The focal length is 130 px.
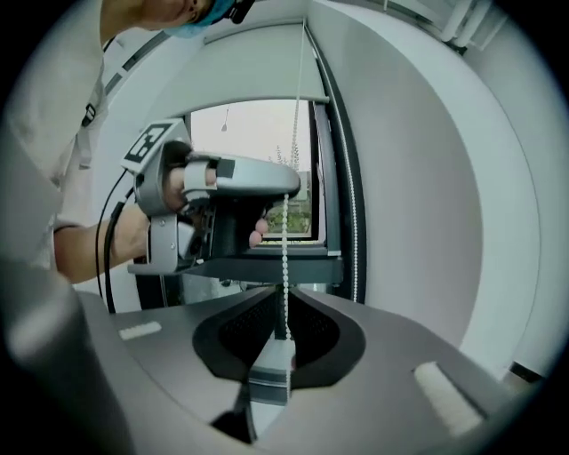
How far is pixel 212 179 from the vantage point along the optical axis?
105 millimetres

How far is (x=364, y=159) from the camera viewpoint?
0.26 metres

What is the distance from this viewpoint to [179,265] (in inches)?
3.91

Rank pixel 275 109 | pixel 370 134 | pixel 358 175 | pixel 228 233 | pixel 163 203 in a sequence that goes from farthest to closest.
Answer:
pixel 275 109 > pixel 358 175 > pixel 370 134 > pixel 228 233 > pixel 163 203

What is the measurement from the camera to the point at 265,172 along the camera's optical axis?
113mm

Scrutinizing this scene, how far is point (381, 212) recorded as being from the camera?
0.21 metres

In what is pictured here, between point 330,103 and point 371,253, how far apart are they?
0.44 m

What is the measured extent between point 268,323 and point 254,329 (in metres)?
0.02

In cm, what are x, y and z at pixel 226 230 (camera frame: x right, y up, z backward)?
(-6.8, -0.6, -14.5)

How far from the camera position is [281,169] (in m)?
0.12

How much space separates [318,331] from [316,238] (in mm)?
604

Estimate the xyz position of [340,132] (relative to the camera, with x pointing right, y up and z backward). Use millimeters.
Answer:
(141, 237, -290)

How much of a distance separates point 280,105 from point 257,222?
637 mm

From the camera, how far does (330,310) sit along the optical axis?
67 millimetres

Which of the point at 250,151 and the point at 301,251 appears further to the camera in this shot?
the point at 250,151

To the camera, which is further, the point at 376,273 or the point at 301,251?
the point at 301,251

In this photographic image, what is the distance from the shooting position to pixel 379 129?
0.18 m

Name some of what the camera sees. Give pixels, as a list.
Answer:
- strand [284,239]
